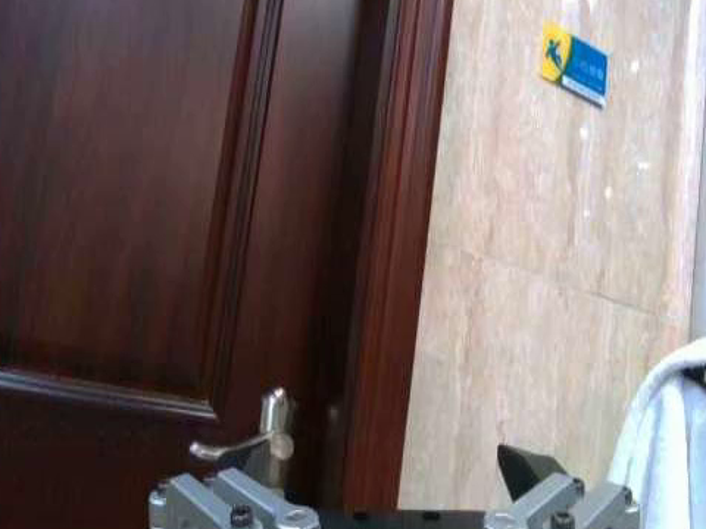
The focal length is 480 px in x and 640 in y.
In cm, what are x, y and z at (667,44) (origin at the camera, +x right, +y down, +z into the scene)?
(50.3, -26.3, 76.1)

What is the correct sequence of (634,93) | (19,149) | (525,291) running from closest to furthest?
1. (19,149)
2. (525,291)
3. (634,93)

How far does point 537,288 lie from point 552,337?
55mm

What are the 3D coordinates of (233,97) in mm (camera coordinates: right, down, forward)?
(-148, -155, 605)

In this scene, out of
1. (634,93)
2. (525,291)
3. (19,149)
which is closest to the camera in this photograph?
(19,149)

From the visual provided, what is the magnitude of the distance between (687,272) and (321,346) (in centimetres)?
59.6

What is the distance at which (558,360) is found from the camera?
64.0cm

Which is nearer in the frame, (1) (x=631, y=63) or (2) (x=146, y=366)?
(2) (x=146, y=366)

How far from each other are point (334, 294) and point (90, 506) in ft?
1.090

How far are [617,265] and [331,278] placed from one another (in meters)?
0.422

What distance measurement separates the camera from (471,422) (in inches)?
23.04

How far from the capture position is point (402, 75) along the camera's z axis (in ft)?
1.877

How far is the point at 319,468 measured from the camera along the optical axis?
1.894 ft

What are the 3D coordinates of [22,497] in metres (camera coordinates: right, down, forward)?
(-0.353, 0.187, 0.502)

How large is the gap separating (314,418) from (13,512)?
332 millimetres

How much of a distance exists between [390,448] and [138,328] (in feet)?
1.009

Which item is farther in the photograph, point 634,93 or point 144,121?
point 634,93

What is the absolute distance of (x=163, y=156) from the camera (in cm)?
57.3

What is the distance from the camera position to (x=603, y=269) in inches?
26.83

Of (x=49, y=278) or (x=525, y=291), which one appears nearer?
(x=49, y=278)

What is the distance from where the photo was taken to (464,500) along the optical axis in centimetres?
57.6

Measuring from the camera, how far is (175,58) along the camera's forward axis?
1.918ft

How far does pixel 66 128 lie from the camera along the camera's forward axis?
0.540 meters
